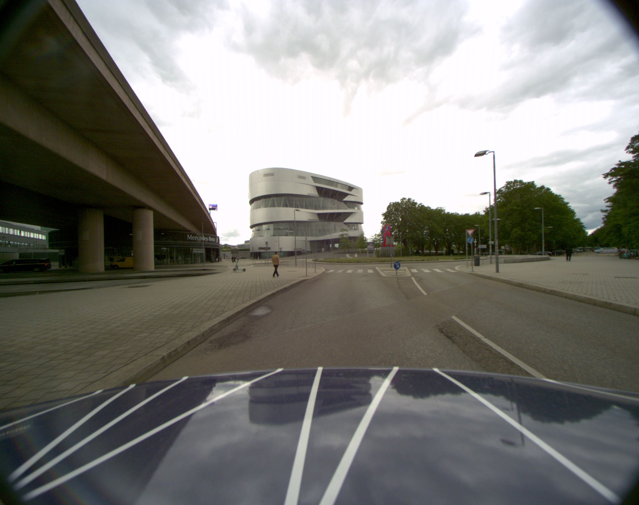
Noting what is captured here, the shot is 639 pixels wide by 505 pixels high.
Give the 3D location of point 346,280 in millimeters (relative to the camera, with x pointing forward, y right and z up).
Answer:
(12737, 1449, -1469)

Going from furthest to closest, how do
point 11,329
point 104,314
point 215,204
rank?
1. point 215,204
2. point 104,314
3. point 11,329

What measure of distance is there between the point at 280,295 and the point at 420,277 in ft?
29.1

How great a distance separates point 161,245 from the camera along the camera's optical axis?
4568 cm

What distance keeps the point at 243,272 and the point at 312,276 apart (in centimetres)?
693

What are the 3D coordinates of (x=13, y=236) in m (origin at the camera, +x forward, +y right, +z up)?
(60.23, -82.53, 4.92)

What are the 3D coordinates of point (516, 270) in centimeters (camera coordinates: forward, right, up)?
(1500, 1310, -102)

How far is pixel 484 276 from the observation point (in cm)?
1337

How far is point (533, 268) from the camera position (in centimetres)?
1598

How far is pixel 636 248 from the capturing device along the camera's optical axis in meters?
25.3

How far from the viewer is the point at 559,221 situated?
57471mm

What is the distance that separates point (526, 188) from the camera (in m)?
58.9

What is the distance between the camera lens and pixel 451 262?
29025 millimetres

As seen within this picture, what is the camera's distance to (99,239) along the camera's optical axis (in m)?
25.3

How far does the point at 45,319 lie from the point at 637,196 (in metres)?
44.5

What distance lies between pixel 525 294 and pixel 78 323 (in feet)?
42.0

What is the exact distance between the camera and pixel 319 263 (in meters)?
41.5

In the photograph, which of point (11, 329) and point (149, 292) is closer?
point (11, 329)

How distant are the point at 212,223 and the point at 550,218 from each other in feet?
288

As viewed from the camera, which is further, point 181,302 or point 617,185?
point 617,185

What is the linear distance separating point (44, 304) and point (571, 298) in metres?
16.3

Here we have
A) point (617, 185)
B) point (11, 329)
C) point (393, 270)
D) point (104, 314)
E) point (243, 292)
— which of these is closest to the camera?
point (11, 329)

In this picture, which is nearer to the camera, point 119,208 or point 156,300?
point 156,300
